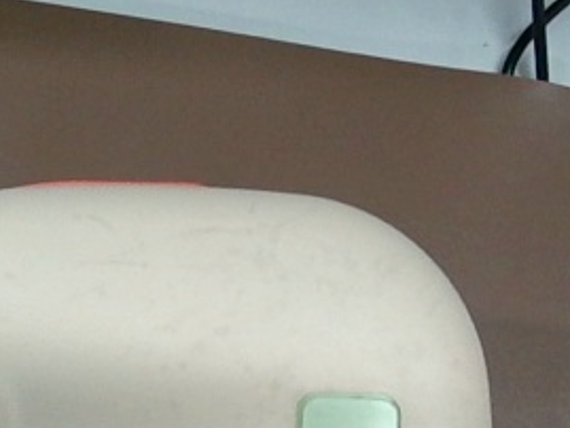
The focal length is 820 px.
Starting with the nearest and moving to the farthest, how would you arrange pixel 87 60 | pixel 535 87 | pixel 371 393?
pixel 371 393 < pixel 535 87 < pixel 87 60

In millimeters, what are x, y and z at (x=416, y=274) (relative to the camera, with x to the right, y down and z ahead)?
(36, 17, 222)

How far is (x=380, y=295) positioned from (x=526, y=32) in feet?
0.862

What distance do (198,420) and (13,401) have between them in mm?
48

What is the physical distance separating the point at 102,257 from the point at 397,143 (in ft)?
0.741

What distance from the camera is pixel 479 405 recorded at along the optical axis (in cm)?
21.4

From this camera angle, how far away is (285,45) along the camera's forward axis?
43.5 centimetres

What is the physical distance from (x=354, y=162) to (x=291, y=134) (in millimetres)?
36

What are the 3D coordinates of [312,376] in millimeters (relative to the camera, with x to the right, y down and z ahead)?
(7, 42, 207)

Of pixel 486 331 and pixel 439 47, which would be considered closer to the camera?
pixel 486 331

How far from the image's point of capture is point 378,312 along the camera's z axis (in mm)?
213

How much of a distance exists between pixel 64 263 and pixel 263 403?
2.59 inches

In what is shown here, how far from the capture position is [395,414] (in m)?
0.204

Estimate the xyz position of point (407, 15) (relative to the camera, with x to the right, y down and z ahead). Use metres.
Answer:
(0.066, -0.106, 0.442)

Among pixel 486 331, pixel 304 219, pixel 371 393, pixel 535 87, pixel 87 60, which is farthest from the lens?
pixel 87 60

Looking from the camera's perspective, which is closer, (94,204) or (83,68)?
(94,204)

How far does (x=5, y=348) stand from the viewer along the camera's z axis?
0.217m

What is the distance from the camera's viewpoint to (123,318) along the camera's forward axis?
216 mm

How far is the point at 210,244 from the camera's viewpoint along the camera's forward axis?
0.726 feet

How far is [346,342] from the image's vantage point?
21.0cm

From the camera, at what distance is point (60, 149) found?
16.96 inches

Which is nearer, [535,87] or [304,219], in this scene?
[304,219]

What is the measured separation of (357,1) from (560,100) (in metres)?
0.121
